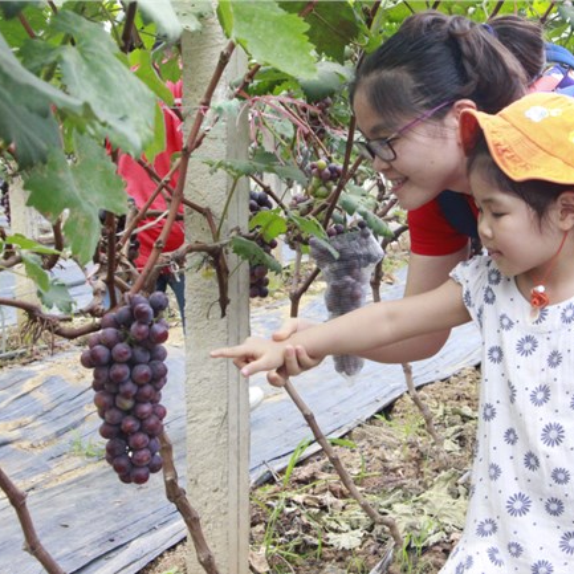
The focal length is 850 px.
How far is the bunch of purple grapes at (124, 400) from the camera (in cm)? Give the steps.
Edges: (130, 296), (130, 483)
Real size ~ 28.4 cm
Apparent size = 483 - 296 = 187 px
Depth = focal length * real size / apparent size = 850 * 28.4 / 187 = 129.1 cm
